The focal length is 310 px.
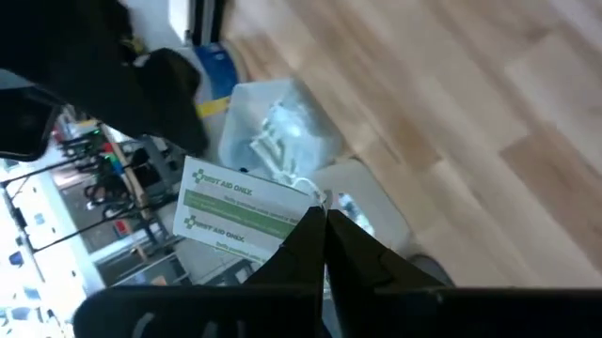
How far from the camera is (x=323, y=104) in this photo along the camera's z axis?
0.388 m

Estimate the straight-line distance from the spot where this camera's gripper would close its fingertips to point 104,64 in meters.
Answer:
0.110

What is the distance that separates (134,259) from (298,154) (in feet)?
13.099

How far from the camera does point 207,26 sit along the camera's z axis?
1.610 ft

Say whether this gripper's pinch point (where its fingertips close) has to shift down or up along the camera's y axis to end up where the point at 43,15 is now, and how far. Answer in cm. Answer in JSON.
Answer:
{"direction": "up", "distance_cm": 8.2}

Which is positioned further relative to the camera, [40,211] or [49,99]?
[40,211]

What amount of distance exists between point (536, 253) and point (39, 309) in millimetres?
4489

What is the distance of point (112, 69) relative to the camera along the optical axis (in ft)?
0.400

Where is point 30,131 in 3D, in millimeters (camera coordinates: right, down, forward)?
(-163, -24, 180)

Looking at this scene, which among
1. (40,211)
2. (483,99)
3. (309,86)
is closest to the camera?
(483,99)

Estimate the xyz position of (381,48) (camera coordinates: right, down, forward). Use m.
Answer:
(0.075, -0.118, 0.291)

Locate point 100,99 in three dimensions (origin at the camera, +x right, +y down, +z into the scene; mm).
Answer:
(-82, -29, 122)

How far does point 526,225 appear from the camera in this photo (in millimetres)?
253

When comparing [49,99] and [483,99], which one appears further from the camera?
[483,99]

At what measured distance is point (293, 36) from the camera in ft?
1.245

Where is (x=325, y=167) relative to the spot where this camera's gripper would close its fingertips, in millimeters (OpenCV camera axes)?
(18, -24, 269)

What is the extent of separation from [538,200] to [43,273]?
14.477 feet

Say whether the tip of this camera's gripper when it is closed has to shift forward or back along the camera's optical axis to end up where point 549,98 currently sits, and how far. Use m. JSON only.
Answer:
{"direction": "forward", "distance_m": 0.097}

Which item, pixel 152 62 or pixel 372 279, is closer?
pixel 372 279

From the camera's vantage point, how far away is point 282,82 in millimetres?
389

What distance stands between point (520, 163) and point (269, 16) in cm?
33.3

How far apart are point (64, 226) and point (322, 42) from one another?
13.612 feet

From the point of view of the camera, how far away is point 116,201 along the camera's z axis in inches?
134.48

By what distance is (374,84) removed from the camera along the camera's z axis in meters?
0.314

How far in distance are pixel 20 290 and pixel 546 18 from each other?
4.549 m

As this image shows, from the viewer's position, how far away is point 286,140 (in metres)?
0.408

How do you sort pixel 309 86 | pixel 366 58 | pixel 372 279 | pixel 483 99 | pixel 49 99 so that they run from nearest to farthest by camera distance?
pixel 372 279, pixel 49 99, pixel 483 99, pixel 366 58, pixel 309 86
